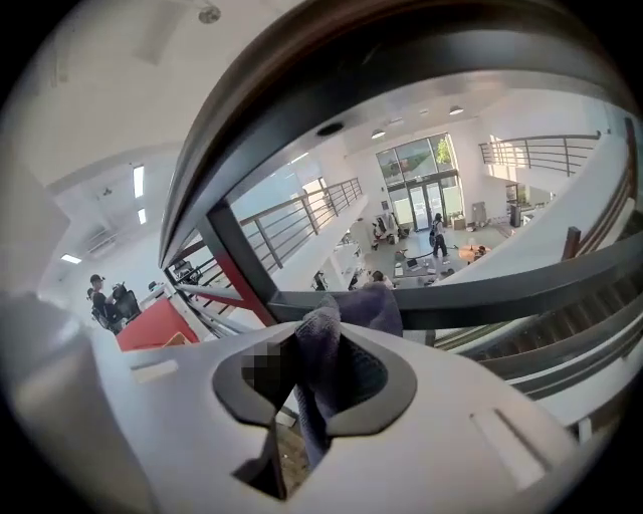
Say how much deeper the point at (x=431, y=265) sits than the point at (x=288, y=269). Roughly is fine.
Approx. 1.4 m.

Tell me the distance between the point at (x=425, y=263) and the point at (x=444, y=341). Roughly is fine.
Approx. 2.6 m.

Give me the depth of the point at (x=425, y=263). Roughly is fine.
Approx. 3.8 m.

